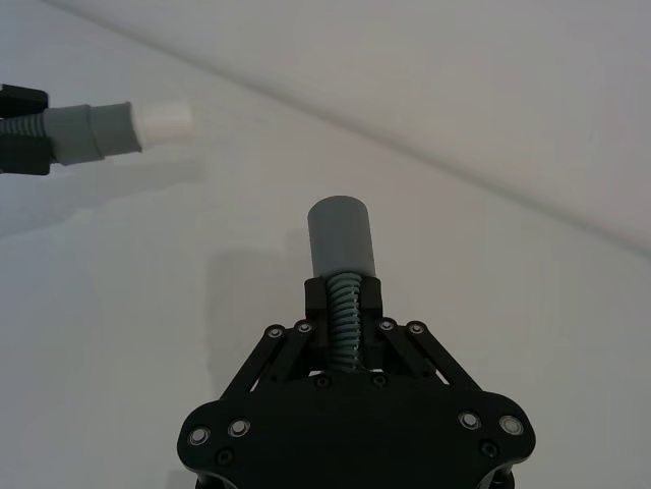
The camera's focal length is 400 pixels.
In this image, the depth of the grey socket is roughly 16.2 centimeters.
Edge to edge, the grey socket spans 2.6 centimeters.
